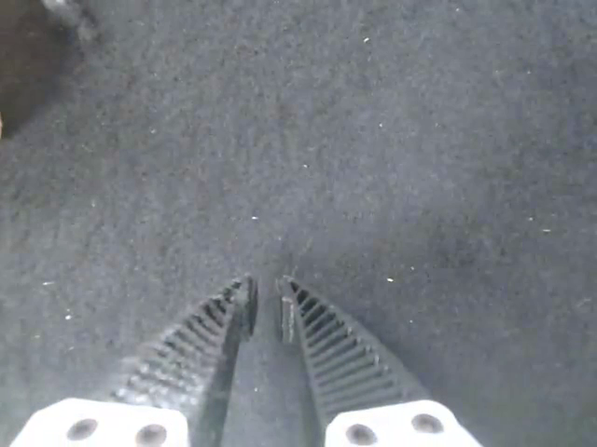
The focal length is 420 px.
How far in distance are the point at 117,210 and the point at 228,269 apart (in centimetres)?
4.2

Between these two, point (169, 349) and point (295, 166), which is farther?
point (295, 166)

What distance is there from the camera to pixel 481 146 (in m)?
0.147

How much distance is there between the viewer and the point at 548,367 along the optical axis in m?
0.136

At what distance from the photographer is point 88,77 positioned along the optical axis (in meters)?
0.156

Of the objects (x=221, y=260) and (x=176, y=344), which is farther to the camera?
(x=221, y=260)

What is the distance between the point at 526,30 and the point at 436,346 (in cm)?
11.6

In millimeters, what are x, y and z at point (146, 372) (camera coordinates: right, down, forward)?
(-30, 33, 89)

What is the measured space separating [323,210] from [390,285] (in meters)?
0.033

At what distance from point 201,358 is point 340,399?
32mm

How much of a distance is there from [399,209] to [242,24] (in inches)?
3.47

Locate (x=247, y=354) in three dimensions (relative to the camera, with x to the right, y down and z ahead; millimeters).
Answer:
(-15, 44, 137)

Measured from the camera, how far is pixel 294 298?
117 millimetres

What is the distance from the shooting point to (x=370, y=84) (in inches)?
5.95

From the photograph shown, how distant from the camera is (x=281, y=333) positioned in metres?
0.130

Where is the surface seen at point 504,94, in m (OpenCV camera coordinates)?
(0.075, -0.044, 0.152)

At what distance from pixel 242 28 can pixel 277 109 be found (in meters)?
0.033

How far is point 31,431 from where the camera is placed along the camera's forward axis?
0.234 feet

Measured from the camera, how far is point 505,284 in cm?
13.8

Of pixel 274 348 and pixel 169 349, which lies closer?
pixel 169 349

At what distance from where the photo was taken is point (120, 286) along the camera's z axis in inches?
5.63
